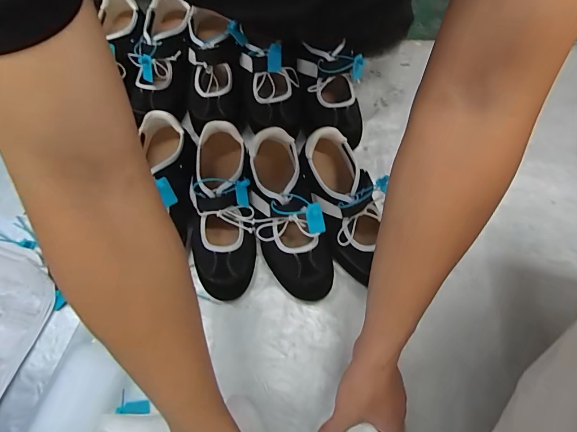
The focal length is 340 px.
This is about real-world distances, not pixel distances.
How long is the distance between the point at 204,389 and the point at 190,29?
556mm

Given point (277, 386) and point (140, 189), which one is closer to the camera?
point (140, 189)

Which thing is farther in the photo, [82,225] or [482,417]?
[482,417]

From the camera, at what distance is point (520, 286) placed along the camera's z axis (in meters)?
0.492

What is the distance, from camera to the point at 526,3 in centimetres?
19.6

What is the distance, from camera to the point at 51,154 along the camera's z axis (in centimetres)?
19.8

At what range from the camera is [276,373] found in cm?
45.9

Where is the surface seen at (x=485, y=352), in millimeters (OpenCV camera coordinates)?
(268, 186, 464)

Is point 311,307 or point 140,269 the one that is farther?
point 311,307

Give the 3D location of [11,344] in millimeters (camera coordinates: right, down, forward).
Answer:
(-380, 176, 466)

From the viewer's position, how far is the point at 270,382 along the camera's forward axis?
1.491ft

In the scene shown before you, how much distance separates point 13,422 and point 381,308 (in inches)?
19.37

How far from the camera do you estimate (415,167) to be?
0.919ft

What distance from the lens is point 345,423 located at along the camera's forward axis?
0.355 metres

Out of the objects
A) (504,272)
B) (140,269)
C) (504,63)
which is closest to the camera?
(504,63)

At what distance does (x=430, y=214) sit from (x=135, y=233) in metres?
0.230

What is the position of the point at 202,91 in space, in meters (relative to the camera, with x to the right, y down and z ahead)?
(-0.143, -0.208, 0.567)

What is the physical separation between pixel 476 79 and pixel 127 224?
263 mm

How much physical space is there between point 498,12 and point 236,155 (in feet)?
1.216

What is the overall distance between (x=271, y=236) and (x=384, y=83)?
36.5 centimetres

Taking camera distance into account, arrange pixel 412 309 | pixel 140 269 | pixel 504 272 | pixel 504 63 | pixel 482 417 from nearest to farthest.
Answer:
pixel 504 63, pixel 140 269, pixel 412 309, pixel 482 417, pixel 504 272

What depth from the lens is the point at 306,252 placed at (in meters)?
0.454

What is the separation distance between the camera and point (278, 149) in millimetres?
500
